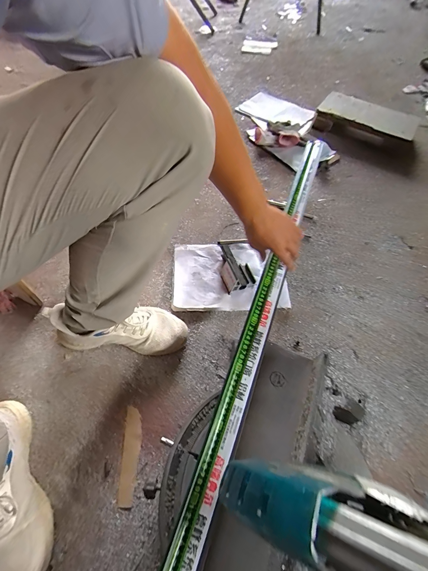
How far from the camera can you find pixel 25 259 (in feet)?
1.054

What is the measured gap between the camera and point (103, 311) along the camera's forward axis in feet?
1.532

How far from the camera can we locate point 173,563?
13.76 inches

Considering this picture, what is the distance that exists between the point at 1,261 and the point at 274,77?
1.623m

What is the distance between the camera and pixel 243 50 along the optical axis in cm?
176.5

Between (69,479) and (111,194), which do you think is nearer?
(111,194)

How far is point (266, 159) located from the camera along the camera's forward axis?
1014mm

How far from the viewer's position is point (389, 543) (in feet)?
0.432

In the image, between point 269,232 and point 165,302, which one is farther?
point 165,302

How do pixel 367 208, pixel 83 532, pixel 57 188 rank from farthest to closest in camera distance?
pixel 367 208 > pixel 83 532 > pixel 57 188

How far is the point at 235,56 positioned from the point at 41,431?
2.027 metres

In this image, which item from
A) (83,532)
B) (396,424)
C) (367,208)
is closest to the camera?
(83,532)

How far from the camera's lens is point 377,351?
629 mm

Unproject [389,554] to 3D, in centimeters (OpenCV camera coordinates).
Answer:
(8.4, 12.8, 12.9)

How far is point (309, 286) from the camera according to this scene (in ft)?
2.345

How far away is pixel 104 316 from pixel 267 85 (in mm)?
1576

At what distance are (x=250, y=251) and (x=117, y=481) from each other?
0.587m

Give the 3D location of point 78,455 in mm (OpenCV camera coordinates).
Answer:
(-249, 311, 498)

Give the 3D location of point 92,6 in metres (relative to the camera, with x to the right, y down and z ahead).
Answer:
(-0.096, -0.219, 0.213)

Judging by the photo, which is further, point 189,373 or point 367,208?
point 367,208

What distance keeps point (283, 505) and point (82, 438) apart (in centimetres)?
48.8

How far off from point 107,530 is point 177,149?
58.1cm

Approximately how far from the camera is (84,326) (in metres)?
0.498
